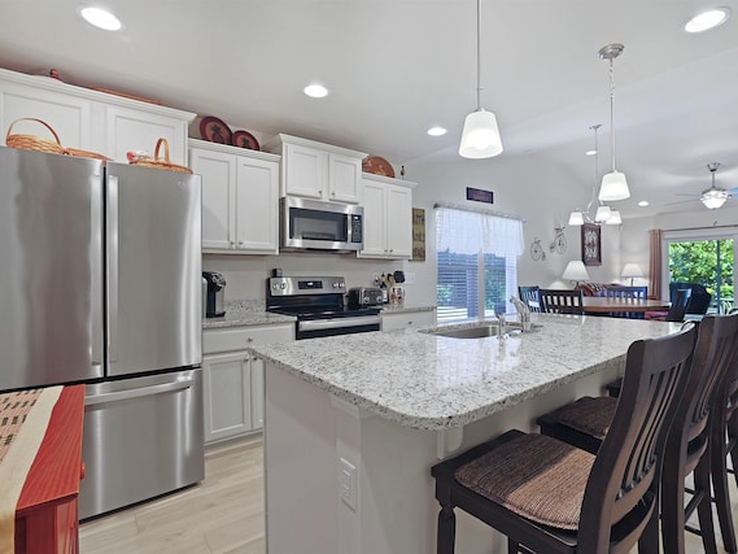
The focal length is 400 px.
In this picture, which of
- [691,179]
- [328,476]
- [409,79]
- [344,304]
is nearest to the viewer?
[328,476]

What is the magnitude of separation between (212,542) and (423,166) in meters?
3.98

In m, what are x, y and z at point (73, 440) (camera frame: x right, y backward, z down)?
(-0.57, -0.81, 0.32)

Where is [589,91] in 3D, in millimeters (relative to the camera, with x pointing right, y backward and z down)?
(1569, -2800, -1318)

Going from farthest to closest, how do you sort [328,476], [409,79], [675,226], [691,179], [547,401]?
[675,226]
[691,179]
[409,79]
[547,401]
[328,476]

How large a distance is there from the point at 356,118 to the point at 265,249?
1.26 m

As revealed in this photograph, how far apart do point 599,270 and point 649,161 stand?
2325mm

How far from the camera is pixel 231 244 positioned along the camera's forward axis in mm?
3076

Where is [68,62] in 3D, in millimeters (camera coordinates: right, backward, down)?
(-1704, -2370, -1215)

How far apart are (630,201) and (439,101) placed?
623cm

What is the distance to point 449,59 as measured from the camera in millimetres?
2348

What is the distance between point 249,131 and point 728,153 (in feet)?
20.9

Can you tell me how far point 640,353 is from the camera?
0.74 meters

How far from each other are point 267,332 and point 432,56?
2.04 meters

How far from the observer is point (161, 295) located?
7.07ft

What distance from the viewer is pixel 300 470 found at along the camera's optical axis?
133 cm

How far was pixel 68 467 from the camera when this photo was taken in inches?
27.4

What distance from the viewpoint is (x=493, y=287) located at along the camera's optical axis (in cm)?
539

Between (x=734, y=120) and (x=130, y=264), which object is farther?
(x=734, y=120)

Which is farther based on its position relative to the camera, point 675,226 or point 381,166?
point 675,226

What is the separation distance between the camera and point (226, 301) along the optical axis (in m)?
3.29

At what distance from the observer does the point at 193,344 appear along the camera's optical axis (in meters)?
2.26

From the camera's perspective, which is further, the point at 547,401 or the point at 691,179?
the point at 691,179
